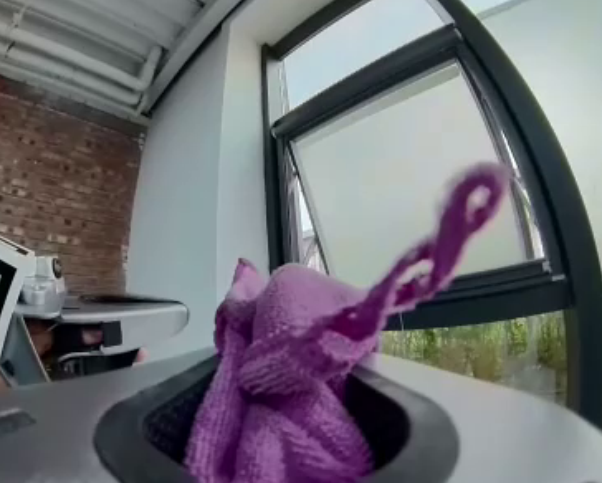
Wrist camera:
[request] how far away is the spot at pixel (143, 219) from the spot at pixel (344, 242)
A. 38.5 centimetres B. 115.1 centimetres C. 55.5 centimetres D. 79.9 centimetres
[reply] B. 115.1 centimetres
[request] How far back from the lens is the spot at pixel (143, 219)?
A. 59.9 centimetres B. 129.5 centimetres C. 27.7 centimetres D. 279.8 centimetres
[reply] B. 129.5 centimetres
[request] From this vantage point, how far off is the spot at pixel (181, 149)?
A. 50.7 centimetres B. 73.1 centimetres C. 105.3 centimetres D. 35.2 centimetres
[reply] C. 105.3 centimetres
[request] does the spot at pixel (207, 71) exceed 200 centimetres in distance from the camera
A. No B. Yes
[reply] A. No
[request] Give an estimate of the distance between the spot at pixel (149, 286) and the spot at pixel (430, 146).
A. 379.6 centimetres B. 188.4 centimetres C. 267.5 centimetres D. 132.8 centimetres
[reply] D. 132.8 centimetres
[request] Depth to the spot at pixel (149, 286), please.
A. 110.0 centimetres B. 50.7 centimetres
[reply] A. 110.0 centimetres
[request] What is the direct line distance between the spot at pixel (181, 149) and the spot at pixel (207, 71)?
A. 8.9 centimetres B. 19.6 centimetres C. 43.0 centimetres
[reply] C. 43.0 centimetres
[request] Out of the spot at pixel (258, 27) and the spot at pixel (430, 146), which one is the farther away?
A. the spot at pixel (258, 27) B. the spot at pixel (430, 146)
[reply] A. the spot at pixel (258, 27)
